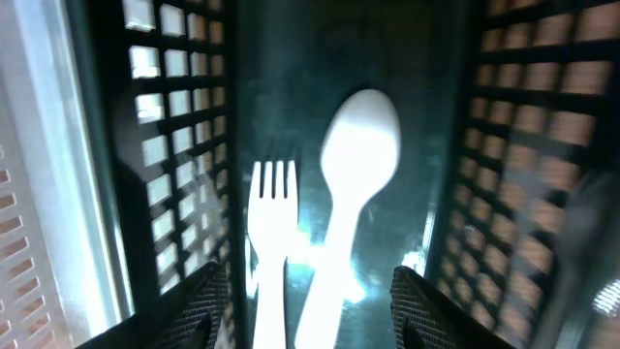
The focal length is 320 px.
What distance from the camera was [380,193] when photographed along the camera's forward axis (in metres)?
0.157

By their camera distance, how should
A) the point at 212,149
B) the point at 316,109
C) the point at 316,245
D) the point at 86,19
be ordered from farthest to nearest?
the point at 316,245 > the point at 316,109 > the point at 212,149 > the point at 86,19

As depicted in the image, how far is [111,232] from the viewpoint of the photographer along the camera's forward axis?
0.264ft

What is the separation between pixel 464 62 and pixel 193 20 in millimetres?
110

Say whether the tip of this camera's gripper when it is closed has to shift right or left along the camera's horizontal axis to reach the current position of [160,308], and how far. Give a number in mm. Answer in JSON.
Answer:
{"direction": "left", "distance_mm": 33}

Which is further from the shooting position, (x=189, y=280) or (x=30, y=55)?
(x=30, y=55)

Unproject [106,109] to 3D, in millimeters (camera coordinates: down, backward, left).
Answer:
(-15, -74, 47)

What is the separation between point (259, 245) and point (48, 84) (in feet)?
0.447

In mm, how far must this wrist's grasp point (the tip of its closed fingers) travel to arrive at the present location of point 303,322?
106

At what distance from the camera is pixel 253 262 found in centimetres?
17.6

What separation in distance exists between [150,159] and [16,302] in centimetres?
15.8

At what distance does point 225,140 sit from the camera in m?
0.137

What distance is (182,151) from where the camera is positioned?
10.5 cm

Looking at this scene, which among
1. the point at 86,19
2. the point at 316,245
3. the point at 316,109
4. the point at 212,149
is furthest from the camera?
the point at 316,245

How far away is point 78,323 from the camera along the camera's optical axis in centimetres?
20.6

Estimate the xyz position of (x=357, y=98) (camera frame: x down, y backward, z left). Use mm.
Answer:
(-34, -141, -23)

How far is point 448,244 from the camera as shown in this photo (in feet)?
0.496

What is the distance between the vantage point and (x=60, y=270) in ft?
0.628

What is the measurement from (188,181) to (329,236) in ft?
0.275

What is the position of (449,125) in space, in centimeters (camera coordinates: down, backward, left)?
(-2.2, -14.4, -6.5)

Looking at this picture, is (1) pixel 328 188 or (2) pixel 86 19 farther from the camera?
(1) pixel 328 188

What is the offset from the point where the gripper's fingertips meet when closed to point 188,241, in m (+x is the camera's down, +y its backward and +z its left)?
(-0.010, -0.017, 0.042)

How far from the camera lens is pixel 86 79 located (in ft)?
0.231

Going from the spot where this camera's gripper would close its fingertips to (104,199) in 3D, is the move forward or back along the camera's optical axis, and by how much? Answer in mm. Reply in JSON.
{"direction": "back", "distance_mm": 17}

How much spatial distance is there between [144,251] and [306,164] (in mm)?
85

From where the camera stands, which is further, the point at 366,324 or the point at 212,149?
the point at 366,324

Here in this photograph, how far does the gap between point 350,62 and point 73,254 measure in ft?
0.641
